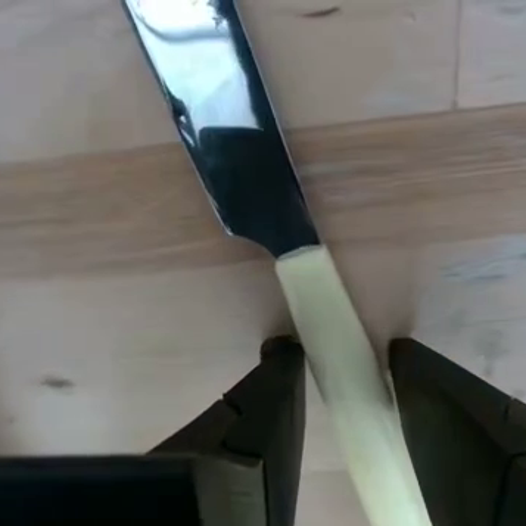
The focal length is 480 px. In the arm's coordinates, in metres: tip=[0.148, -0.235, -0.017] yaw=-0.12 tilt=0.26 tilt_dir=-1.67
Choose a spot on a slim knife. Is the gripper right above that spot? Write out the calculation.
Slim knife: pixel (271, 208)
Going straight down, the gripper lands at: (346, 352)
Offset right in the image ≈ -0.015 m
Offset up in the image ≈ 0.041 m
Image right, in the arm's axes = (cos(yaw), sin(yaw)) = (cos(-0.12), sin(-0.12)) = (0.993, -0.120)
Image up, in the arm's axes = (-sin(yaw), cos(yaw)) = (0.120, 0.993)
Move = offset right × image right + offset up × image up = -0.015 × (0.993, -0.120) + 0.041 × (0.120, 0.993) = (-0.010, 0.043) m
Goal = tip + move = (0.148, -0.235) + (-0.010, 0.043) = (0.138, -0.192) m
Length of the move = √((-0.010)² + 0.043²) = 0.044 m
Lined up (within 0.02 m)? 0.044 ≥ 0.02, so no
